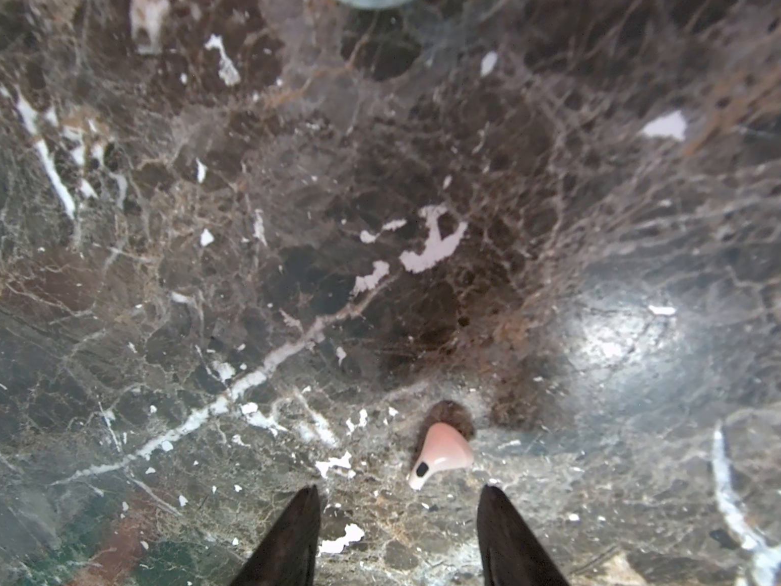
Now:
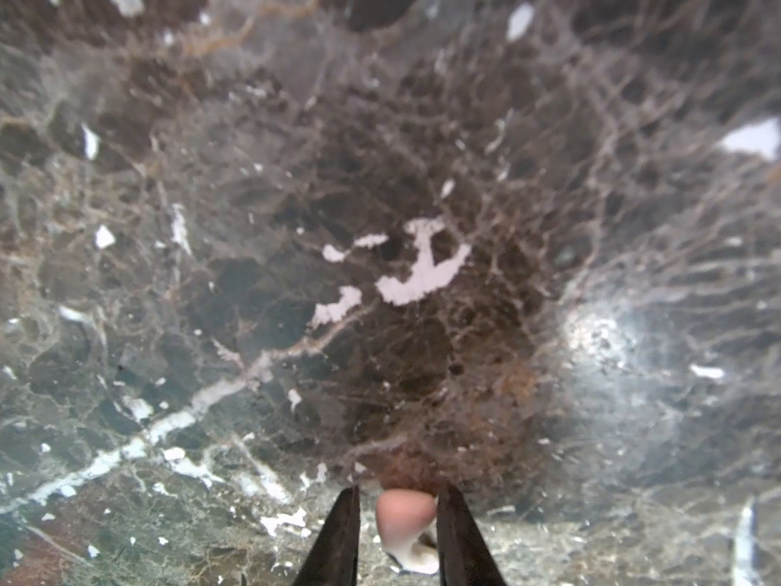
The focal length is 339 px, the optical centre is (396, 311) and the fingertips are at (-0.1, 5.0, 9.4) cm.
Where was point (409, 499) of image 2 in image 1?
[434, 438]
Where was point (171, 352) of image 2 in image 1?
[250, 323]
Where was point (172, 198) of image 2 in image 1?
[254, 205]
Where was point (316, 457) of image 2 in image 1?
[358, 404]
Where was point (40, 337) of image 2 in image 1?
[156, 317]
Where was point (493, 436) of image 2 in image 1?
[497, 376]
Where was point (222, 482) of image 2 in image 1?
[286, 431]
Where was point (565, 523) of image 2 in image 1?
[564, 453]
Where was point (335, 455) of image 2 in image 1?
[373, 402]
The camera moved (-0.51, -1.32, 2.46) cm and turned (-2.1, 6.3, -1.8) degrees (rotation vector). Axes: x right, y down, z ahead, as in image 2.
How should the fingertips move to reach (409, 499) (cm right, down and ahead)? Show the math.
Match in image 1: (434, 438)
Lens distortion: small
Without the rotation = (434, 438) rotated by (2.1, -6.3, 1.8) degrees = (393, 424)
Disparity in y = 424 - 499 = -75 px
Pixels from centre = 424 - 311 = 113 px
Depth = (focal length × move down - pixels from centre × move ahead) / disparity = (339 × (-1.32) - 113 × 2.46) / (-75) = (-447.48 - 277.98) / (-75) = -725.46 / (-75) = 9.7 cm
Right of the camera ≈ 0.4 cm
Down from the camera ≈ 5.0 cm
Offset = (right, down, depth) - fingertips = (0.4, 5.0, 9.7) - (-0.1, 5.0, 9.4) = (0.5, 0.0, 0.3) cm
Is that point where the fingertips would close? yes
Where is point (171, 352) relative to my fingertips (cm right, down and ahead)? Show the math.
Match in image 1: (250, 323)
Lens distortion: small
Without the rotation = (250, 323) rotated by (2.1, -6.3, 1.8) degrees = (203, 305)
Disparity in y = 305 - 352 = -47 px
Pixels from centre = 305 - 311 = -6 px
Depth = (focal length × move down - pixels from centre × move ahead) / disparity = (339 × (-1.32) - (-6) × 2.46) / (-47) = (-447.48 - (-14.76)) / (-47) = -432.72 / (-47) = 9.2 cm
Right of the camera = (x - centre x) × depth / focal length = (171 - 396) × 9.2 / 339 = -6.1 cm
Down from the camera = (y - centre y) × depth / focal length = (352 - 311) × 9.2 / 339 = 1.1 cm
Offset = (right, down, depth) - fingertips = (-6.1, 1.1, 9.2) - (-0.1, 5.0, 9.4) = (-6.0, -3.9, -0.2) cm
Is that point where the fingertips would close? no
